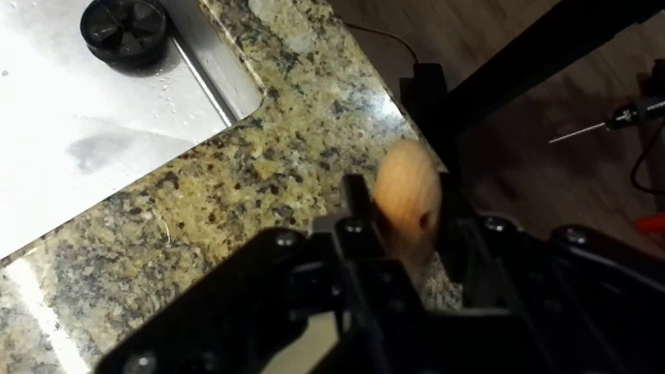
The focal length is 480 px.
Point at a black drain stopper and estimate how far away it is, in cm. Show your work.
Location: (123, 19)
Endpoints: (80, 29), (167, 29)
Size in pixels = 167 - 80 = 87 px
True size ≈ 8.5 cm
Distance = focal length * true size / size in pixels = 480 * 8.5 / 87 = 46.9 cm
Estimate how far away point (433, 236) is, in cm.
15.3
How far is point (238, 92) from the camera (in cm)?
44.4
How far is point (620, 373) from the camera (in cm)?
7.1
